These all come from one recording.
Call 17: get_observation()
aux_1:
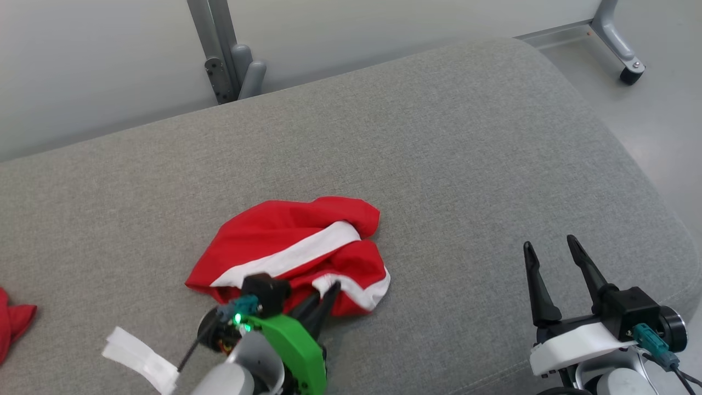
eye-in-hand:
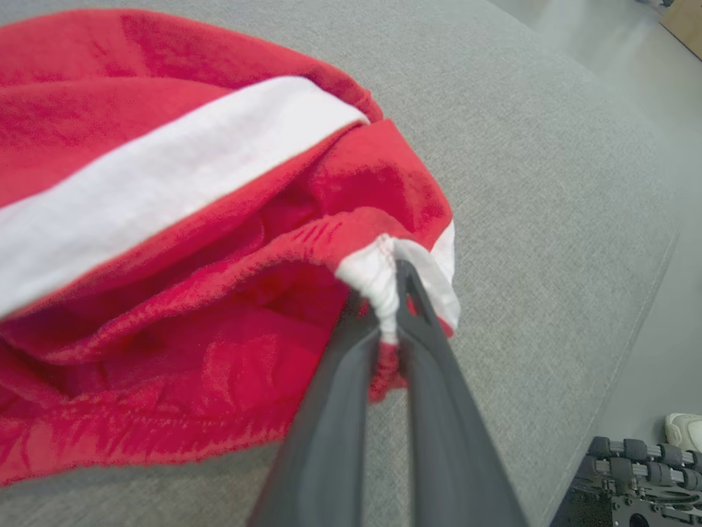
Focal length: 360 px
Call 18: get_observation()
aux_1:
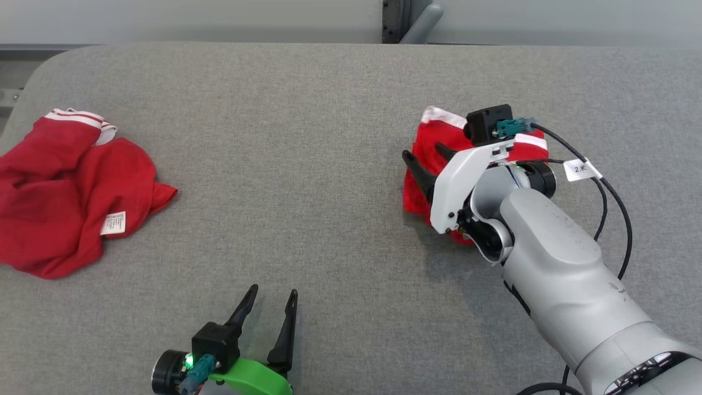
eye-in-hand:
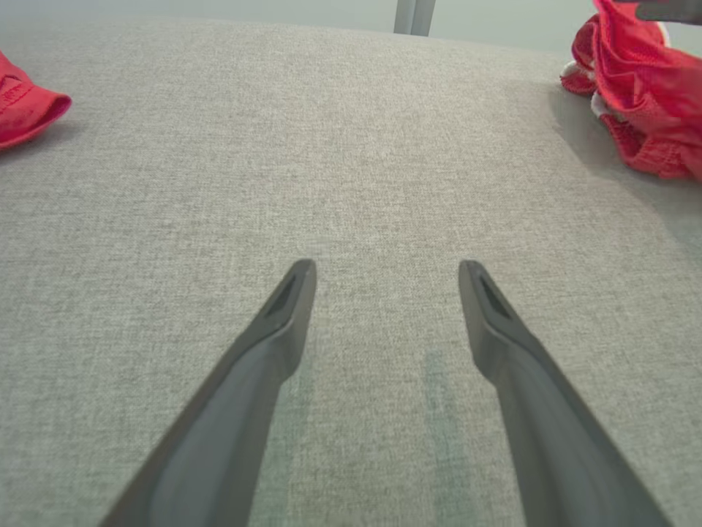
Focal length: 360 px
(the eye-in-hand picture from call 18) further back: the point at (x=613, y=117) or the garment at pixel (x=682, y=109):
the point at (x=613, y=117)
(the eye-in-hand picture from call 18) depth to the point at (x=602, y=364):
131 mm
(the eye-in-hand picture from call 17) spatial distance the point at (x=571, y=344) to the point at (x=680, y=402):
615 mm
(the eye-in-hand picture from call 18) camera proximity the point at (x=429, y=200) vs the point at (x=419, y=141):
the point at (x=429, y=200)
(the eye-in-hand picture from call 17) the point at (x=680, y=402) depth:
565 mm
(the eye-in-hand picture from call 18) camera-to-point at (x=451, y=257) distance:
152 mm
